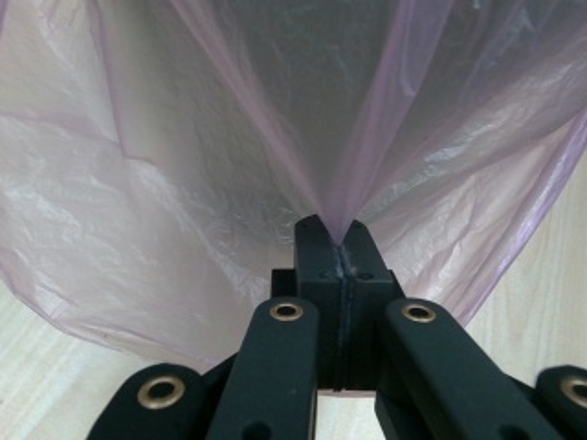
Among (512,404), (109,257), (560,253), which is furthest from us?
(560,253)

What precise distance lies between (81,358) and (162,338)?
35 mm

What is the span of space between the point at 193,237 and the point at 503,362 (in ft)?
0.548

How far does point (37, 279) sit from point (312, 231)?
0.153m

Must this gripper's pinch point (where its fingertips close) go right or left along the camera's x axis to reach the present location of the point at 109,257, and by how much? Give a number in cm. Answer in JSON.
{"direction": "left", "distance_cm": 10.3}

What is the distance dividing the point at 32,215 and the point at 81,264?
0.040 metres

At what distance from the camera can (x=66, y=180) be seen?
21.4 centimetres

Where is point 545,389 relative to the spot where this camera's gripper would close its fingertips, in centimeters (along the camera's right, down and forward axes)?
(2.8, 1.8, -5.5)

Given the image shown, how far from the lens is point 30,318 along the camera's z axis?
184 millimetres

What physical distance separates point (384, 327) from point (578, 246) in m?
0.222

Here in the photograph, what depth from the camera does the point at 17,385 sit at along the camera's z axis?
169mm

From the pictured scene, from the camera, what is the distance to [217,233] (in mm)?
204

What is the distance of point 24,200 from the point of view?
0.208 metres

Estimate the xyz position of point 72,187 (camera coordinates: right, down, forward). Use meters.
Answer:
(-0.119, -0.017, 0.213)

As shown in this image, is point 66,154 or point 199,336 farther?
point 66,154

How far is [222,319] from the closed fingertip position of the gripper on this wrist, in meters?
0.101

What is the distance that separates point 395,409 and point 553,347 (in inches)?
6.98

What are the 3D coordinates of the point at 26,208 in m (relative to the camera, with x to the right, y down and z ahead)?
(-0.140, -0.006, 0.206)

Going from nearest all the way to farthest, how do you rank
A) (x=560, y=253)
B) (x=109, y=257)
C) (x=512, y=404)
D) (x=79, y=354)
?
1. (x=512, y=404)
2. (x=79, y=354)
3. (x=109, y=257)
4. (x=560, y=253)

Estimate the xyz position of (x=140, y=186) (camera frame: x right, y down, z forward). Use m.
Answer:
(-0.082, -0.018, 0.213)

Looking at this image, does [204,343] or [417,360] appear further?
[204,343]

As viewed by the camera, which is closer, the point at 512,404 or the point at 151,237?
the point at 512,404

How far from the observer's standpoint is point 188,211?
0.208 meters

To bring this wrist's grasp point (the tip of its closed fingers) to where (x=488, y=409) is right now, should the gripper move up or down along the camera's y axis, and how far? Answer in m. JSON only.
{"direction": "down", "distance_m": 0.017}

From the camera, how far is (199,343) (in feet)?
0.616

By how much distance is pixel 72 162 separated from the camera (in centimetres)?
21.8

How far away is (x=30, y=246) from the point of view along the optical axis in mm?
199
